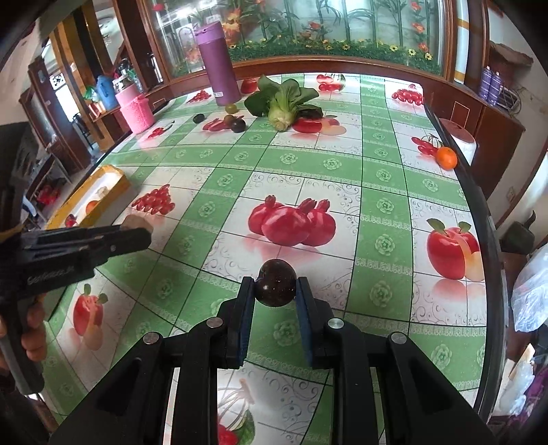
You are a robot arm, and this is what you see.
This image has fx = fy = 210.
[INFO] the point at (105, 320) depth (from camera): 165 mm
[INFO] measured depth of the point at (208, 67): 360 mm
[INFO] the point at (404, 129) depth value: 287 mm
